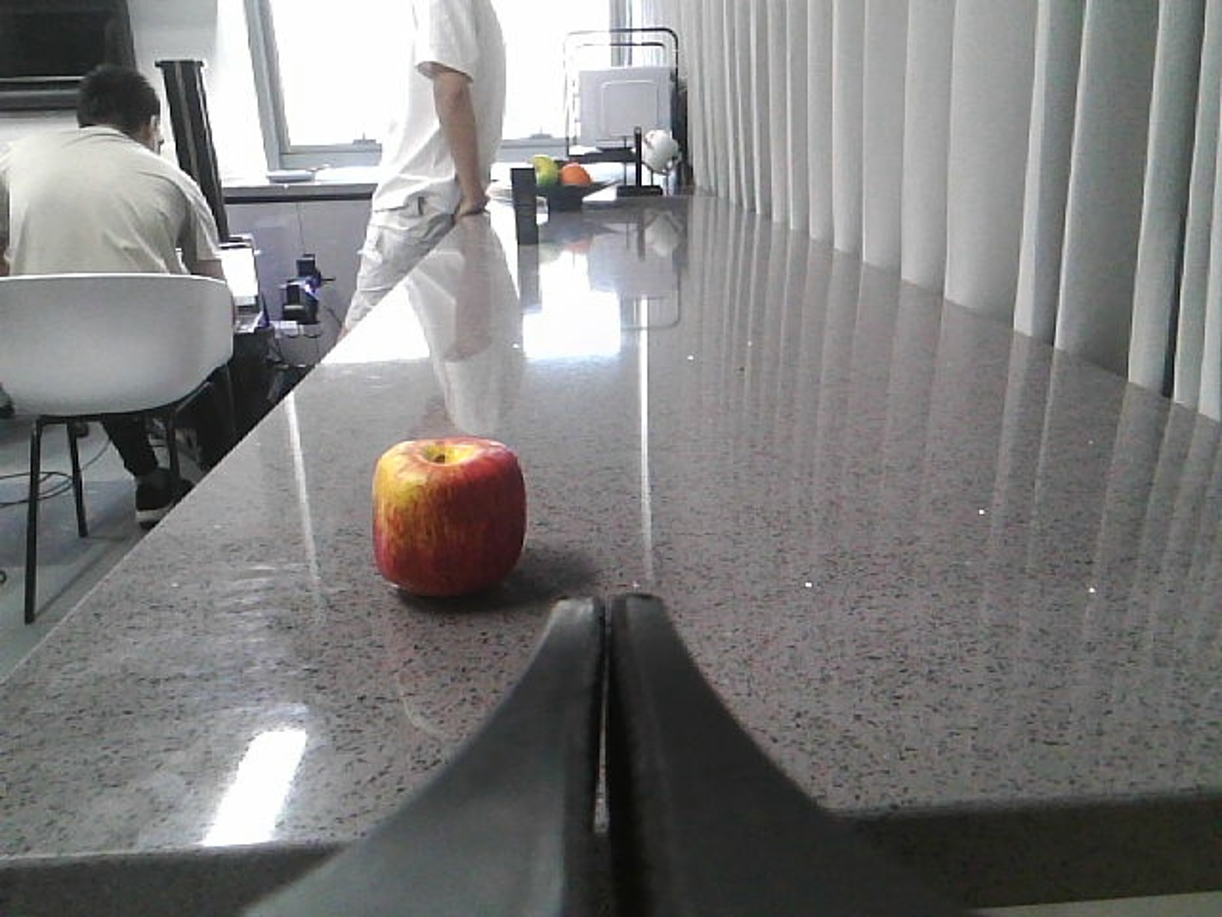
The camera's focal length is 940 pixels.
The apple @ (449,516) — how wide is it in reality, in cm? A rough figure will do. About 7cm.
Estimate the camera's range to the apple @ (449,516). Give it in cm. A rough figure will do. It's 40cm away.
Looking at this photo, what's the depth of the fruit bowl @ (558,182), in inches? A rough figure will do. Depth: 94in.
